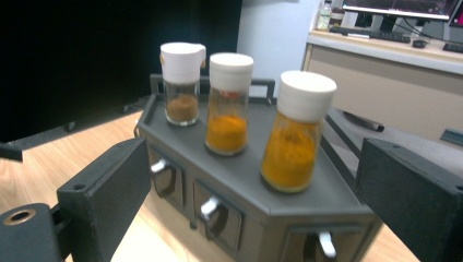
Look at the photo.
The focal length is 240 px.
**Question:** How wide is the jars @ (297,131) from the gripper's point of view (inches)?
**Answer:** 2.0 in

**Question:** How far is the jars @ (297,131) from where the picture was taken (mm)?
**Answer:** 242 mm

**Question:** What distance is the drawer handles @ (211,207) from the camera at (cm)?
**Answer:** 28.5 cm

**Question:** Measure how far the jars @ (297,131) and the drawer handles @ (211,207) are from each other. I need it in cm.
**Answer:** 13.7 cm

